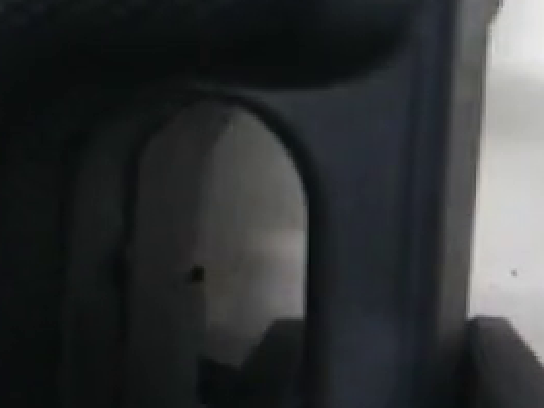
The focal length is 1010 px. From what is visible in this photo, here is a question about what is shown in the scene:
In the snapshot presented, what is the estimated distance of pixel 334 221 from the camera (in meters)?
0.094

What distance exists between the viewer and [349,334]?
0.095 m

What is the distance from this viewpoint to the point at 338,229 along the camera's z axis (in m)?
0.094

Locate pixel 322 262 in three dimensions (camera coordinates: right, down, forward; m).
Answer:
(0.005, 0.005, 0.095)

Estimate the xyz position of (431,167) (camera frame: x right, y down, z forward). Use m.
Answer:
(0.015, -0.003, 0.092)

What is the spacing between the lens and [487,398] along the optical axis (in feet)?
0.312

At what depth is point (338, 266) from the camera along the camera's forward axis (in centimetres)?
9.4

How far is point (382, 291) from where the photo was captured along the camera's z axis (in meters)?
0.093

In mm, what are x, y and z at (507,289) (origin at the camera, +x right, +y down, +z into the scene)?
(39, 14, 165)

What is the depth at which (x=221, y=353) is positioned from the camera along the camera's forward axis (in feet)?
0.583

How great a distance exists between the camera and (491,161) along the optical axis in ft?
0.535

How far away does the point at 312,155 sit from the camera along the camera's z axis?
93 millimetres
